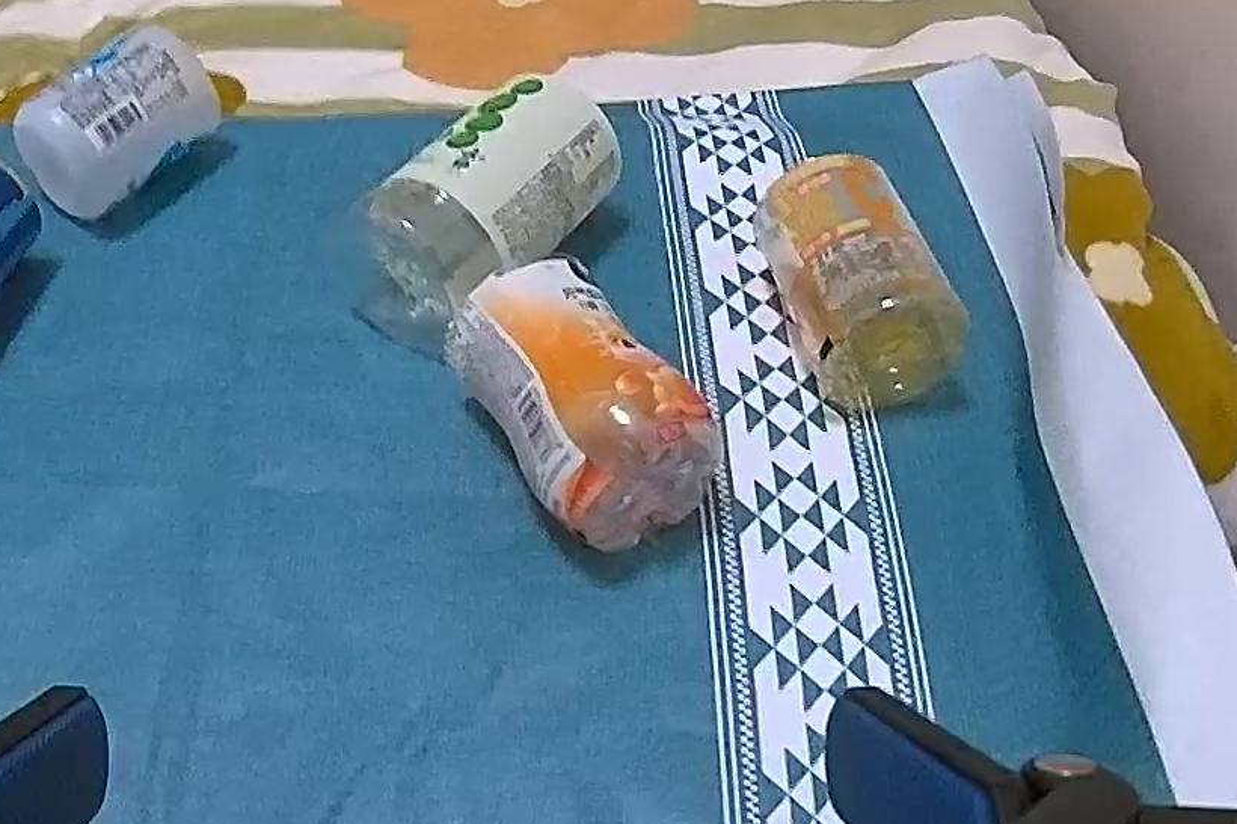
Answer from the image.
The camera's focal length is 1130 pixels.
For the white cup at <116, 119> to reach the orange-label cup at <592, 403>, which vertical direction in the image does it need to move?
down

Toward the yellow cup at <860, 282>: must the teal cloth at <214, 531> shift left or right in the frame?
right

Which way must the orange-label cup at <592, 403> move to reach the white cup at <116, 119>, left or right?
left

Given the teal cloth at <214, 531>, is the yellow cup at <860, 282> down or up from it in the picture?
up

